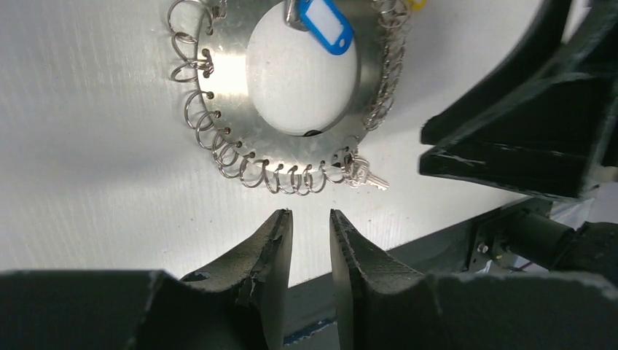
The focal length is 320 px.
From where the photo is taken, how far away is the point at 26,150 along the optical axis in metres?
0.148

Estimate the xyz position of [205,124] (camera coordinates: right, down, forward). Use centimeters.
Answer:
(-7.1, -3.5, 18.8)

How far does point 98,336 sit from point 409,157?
0.285 m

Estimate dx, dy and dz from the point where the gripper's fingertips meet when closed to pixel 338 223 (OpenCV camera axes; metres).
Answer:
(0.007, -0.003, -0.029)

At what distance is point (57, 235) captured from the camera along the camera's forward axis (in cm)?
16.6

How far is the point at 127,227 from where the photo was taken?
0.183 m

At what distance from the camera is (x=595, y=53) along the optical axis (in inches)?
5.29

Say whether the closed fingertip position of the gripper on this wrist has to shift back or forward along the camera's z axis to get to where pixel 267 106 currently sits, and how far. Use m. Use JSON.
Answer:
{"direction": "forward", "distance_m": 0.055}

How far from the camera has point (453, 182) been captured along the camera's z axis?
0.341m

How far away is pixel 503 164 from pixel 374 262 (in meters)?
0.126

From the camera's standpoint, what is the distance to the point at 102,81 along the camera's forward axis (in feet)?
0.508

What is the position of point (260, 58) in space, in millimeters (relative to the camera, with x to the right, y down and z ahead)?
(-39, -75, 192)

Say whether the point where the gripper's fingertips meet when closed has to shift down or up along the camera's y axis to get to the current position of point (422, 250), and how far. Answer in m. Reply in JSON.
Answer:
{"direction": "down", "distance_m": 0.058}

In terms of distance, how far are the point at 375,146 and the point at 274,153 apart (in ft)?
0.303

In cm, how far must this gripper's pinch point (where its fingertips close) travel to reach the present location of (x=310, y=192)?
9.7

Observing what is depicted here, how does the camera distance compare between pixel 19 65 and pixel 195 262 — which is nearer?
pixel 19 65

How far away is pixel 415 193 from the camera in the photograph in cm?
31.5

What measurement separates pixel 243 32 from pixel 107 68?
7.5 centimetres

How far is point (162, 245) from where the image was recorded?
198 millimetres

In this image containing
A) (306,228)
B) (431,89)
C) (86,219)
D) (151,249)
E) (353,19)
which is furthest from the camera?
(431,89)

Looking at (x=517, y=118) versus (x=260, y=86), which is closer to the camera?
(x=517, y=118)

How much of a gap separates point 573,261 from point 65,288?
0.461 meters

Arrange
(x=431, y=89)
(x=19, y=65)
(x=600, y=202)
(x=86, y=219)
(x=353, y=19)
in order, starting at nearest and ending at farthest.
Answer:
1. (x=19, y=65)
2. (x=86, y=219)
3. (x=353, y=19)
4. (x=431, y=89)
5. (x=600, y=202)

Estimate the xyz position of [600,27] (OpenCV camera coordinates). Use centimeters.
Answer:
(11.2, -6.3, 13.0)

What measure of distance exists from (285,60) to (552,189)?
0.167 m

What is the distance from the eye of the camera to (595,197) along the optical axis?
23.09 inches

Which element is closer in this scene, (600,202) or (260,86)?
(260,86)
